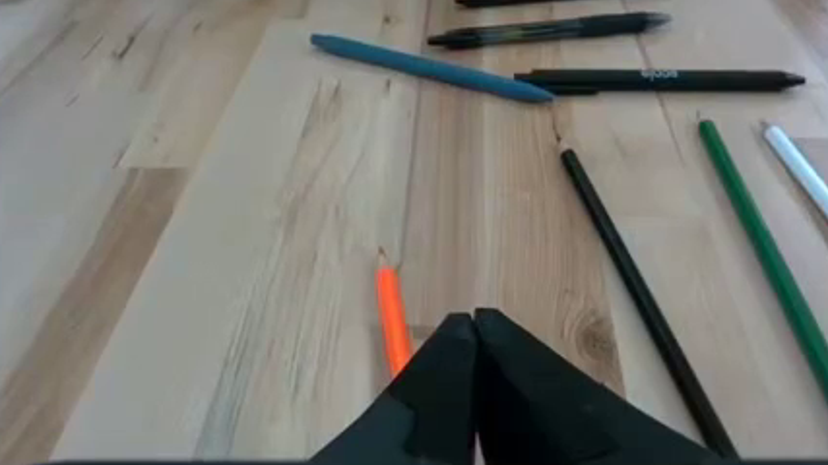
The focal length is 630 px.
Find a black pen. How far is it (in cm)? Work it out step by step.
Pixel: (605, 80)
Opposite edges: (530, 82), (803, 82)
Size in the image = 803 − 530 = 273 px
Actual size ≈ 13.8 cm
Distance from the camera = focal length × actual size / size in the image = 630 × 13.8 / 273 = 31.8 cm
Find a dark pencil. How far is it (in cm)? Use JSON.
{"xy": [704, 415], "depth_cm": 18.9}
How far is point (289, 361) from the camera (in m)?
0.211
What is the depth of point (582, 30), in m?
0.362
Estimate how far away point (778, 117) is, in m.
0.302
